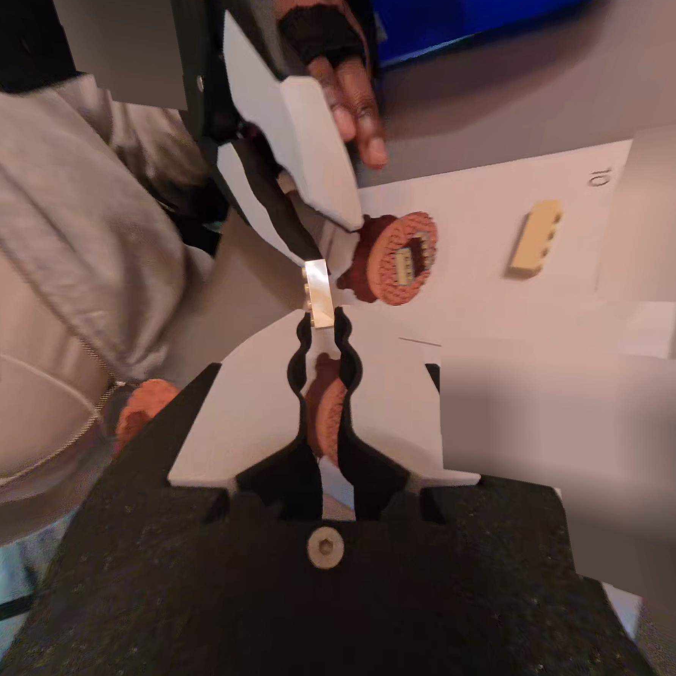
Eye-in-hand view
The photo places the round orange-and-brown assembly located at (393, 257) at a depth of 185 millimetres.
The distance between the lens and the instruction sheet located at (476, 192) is 165 millimetres.
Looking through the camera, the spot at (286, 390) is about 84 millimetres away.
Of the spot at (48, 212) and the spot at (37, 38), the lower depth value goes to the spot at (37, 38).
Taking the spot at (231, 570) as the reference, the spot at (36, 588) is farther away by 1647 millimetres.
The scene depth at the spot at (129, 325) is 277 millimetres.
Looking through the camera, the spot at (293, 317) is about 116 millimetres away.
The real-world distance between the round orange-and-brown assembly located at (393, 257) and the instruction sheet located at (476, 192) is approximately 54 millimetres.
